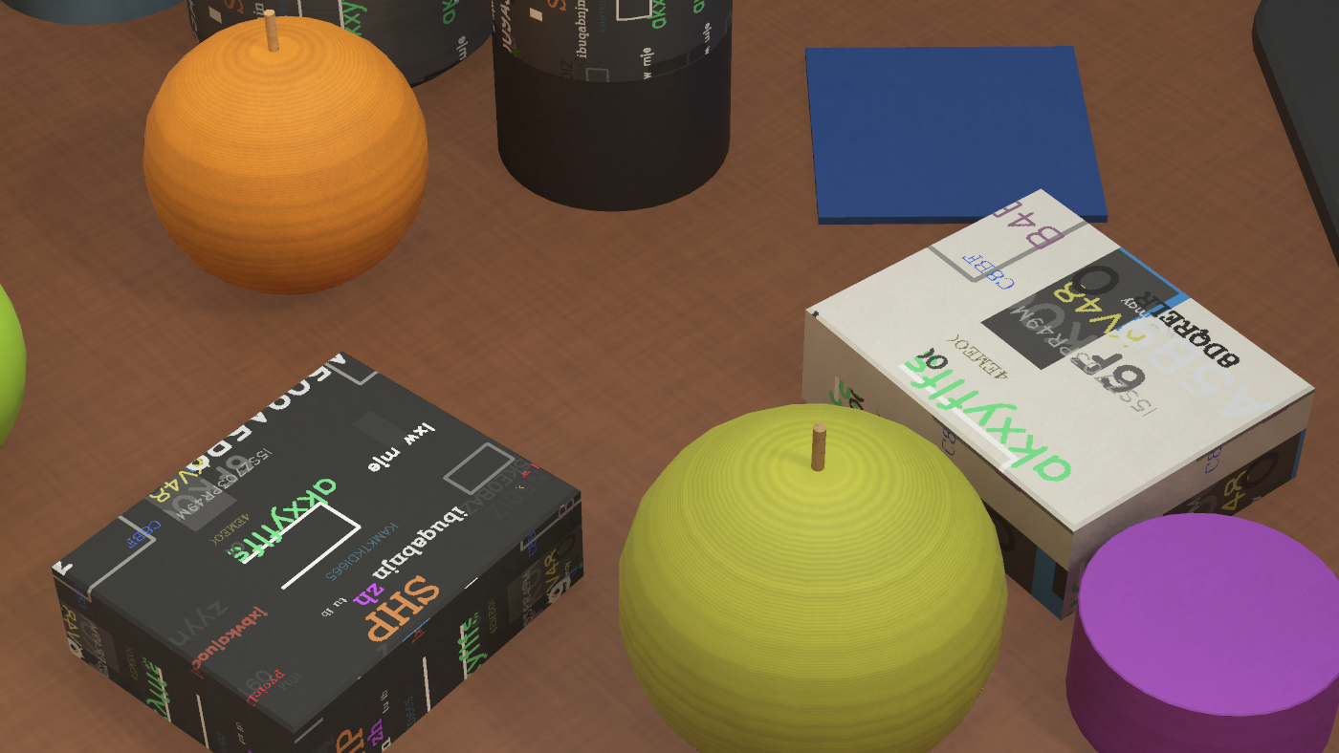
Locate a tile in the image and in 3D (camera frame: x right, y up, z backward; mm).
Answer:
[948, 133], at (72, 63, -687)

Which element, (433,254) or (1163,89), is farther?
(1163,89)

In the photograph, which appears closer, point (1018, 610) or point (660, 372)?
point (1018, 610)

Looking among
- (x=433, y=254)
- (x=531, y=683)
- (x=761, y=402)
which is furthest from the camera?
(x=433, y=254)

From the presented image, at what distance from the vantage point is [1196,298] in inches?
25.29

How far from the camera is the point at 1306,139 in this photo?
2.209 feet

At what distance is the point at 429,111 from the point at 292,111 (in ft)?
0.323

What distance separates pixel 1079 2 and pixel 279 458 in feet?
0.937

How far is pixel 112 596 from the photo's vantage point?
534mm

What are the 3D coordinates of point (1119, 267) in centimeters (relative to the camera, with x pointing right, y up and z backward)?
(10.2, 2.5, -60.7)

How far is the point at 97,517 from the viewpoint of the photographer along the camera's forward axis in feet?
1.932

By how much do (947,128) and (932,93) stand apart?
0.016 meters

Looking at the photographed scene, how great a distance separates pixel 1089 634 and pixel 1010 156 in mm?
186

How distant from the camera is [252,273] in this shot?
2.027 ft

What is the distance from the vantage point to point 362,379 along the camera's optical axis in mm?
581

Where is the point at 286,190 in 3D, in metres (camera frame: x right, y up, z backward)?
(-0.086, 0.042, -0.603)

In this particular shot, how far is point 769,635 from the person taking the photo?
48.8cm

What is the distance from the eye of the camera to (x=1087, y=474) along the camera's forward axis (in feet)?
1.829
